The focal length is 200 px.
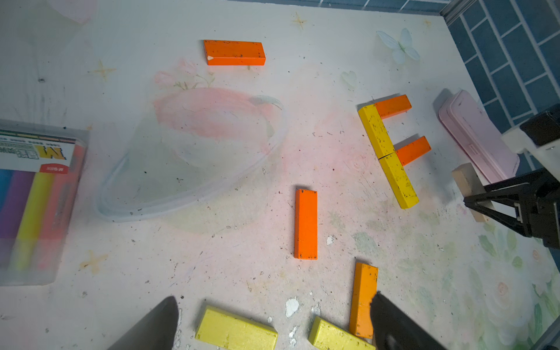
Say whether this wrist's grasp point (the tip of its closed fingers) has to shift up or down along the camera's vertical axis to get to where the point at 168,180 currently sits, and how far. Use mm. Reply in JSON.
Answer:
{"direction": "up", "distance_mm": 56}

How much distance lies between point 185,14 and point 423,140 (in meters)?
0.452

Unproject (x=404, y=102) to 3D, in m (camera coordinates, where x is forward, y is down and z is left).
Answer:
(0.376, -0.148, -0.249)

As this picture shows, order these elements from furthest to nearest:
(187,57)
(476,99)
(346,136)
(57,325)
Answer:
1. (476,99)
2. (346,136)
3. (187,57)
4. (57,325)

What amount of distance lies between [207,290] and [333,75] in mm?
378

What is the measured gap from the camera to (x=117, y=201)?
0.225m

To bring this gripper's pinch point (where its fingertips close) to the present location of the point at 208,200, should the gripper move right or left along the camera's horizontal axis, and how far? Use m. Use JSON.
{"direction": "left", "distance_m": 0.085}

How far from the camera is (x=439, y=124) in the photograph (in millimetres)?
417

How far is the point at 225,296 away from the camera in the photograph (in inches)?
9.25

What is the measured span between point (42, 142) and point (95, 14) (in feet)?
0.600

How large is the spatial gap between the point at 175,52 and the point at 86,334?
33.2 centimetres

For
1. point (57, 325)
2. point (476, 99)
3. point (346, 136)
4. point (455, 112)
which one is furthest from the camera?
point (476, 99)

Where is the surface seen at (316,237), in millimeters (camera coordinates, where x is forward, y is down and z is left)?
(268, 67, -56)

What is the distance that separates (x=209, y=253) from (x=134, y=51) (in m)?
0.273

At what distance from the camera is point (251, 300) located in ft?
0.794

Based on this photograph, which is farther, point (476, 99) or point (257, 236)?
point (476, 99)

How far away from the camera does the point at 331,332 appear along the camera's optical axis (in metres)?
0.246

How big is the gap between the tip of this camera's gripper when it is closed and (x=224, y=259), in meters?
0.164

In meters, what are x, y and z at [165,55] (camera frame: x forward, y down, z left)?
(0.277, -0.171, 0.154)

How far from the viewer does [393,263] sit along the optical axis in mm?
311

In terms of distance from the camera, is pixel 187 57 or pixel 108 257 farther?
pixel 187 57

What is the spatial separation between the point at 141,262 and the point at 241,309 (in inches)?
4.92

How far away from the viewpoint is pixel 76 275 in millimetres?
201

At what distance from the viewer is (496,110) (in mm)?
517

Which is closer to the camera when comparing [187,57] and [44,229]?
[44,229]

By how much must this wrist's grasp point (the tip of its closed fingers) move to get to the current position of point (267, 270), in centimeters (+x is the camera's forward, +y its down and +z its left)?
(15.9, 5.3, 0.9)

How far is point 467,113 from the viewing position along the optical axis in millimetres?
403
